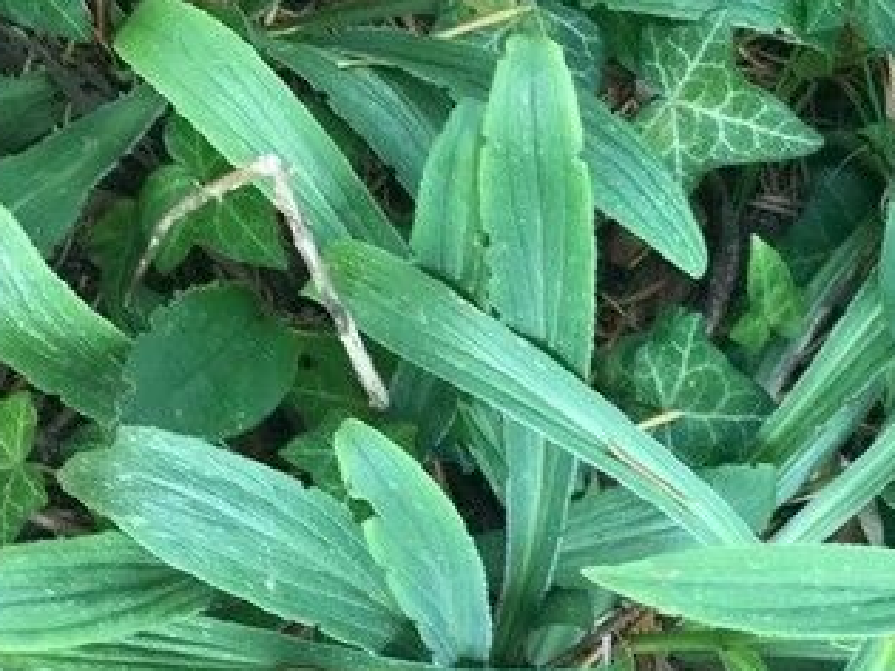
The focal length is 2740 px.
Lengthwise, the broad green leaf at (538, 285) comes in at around 14.4 centimetres.
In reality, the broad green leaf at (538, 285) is 2.4 centimetres wide.
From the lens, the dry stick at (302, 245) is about 65.8 centimetres away.
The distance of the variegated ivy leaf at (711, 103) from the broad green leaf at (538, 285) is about 13.3 centimetres.
